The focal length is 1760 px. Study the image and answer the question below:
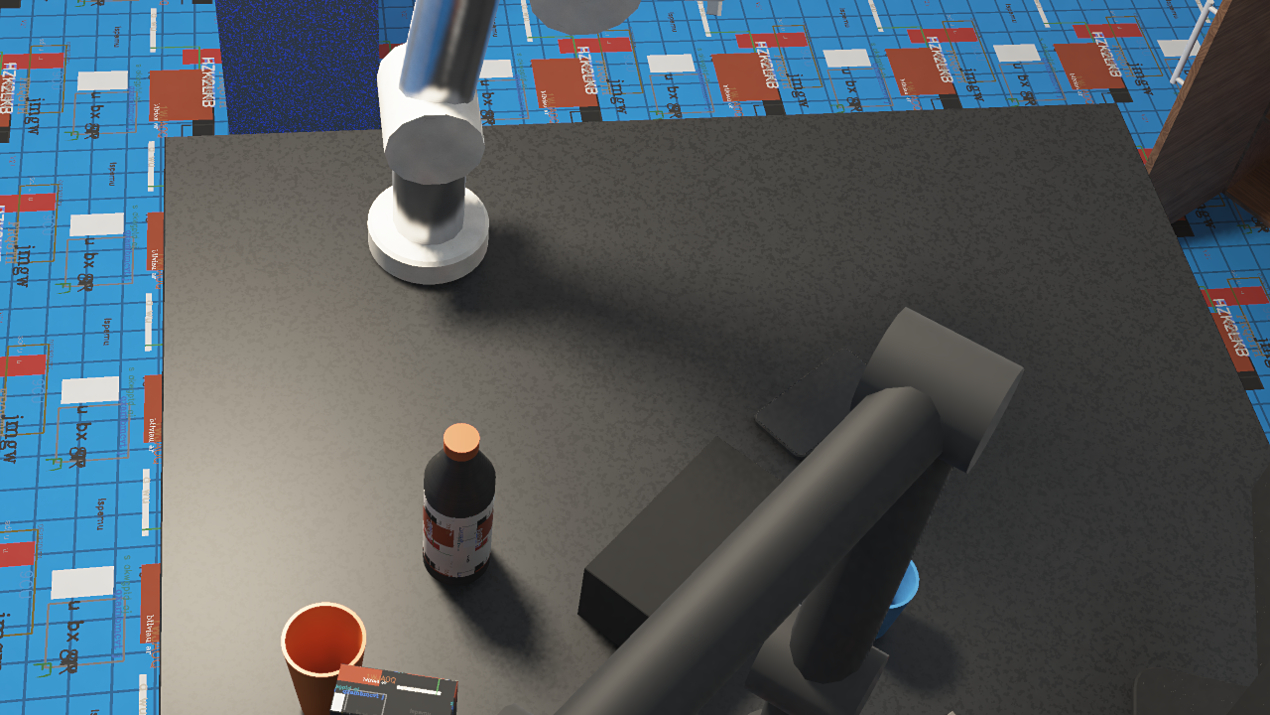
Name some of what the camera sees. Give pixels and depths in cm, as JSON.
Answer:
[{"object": "cup", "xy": [320, 651], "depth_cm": 150.4}]

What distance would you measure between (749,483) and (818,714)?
31.5cm

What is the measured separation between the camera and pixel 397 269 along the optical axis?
5.923 feet

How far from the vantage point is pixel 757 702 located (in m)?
1.56

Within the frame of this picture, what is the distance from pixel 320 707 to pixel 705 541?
36.2 centimetres

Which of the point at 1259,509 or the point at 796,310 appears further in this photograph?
the point at 796,310

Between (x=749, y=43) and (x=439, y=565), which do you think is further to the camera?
(x=749, y=43)

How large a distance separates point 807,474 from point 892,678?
1.873 ft

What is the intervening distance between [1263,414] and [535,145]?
1550mm

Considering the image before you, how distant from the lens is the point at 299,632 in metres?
1.47

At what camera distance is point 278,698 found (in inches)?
59.78

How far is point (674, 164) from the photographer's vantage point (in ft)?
6.43

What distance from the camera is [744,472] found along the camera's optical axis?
1.61 m

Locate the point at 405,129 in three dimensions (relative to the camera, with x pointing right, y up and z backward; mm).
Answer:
(-215, 213, -1649)

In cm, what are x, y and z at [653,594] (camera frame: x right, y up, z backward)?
(1.6, -20.5, -152.6)

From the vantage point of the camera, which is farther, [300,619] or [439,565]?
[439,565]

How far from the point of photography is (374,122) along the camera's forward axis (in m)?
3.03

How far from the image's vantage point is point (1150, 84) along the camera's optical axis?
11.202 ft
